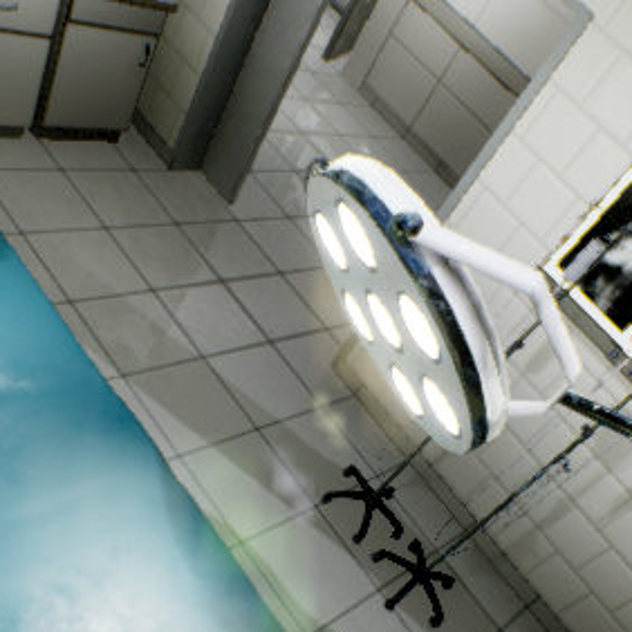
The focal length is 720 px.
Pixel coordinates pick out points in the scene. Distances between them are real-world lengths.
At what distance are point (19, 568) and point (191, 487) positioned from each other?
1547 millimetres

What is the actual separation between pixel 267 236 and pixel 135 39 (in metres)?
1.36

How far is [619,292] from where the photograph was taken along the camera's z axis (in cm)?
304

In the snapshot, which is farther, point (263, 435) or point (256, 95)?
point (256, 95)

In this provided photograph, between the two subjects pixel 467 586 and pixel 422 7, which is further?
pixel 422 7

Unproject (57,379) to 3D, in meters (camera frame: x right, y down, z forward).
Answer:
(-0.75, 0.20, 2.07)

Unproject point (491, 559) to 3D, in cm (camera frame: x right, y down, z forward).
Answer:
(95, 131, 367)

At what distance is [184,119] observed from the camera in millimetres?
4831

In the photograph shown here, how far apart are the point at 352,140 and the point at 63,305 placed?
3.97 m

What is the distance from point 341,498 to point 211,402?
0.82 m

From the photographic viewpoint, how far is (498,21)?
6.80m

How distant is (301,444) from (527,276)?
269cm

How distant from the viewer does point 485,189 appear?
138 inches

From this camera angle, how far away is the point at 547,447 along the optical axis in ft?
11.2

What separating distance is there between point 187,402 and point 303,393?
0.74 m

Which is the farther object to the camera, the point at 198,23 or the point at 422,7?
the point at 422,7

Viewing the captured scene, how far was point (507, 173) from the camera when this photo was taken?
11.3 ft

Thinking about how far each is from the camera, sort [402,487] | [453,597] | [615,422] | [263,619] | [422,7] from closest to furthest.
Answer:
[615,422] → [263,619] → [453,597] → [402,487] → [422,7]

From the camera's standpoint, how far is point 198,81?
472 centimetres

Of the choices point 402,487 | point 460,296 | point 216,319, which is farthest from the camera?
point 216,319

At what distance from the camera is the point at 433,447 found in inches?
152

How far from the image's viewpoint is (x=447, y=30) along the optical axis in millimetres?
7082

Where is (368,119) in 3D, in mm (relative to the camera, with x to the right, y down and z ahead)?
(513, -1819, 7469)
